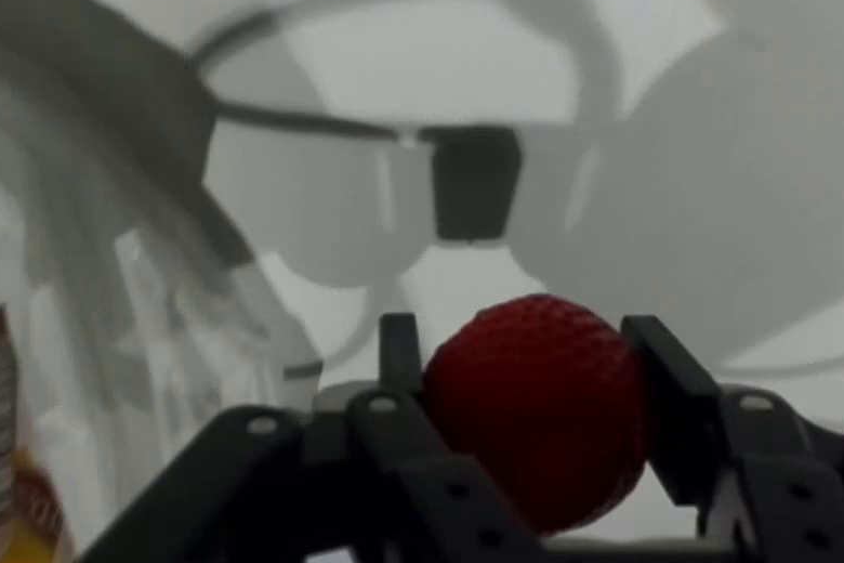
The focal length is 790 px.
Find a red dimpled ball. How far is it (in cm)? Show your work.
Pixel: (535, 377)
Endpoints: (468, 324), (632, 488)
Size in pixels = √((632 - 468)² + (488 - 324)²) = 232 px
True size ≈ 4.1 cm
Depth = focal length · true size / size in pixels = 790 · 4.1 / 232 = 14.0 cm
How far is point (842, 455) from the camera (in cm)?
12.0
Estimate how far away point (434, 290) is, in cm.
25.5
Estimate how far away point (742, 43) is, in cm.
20.8
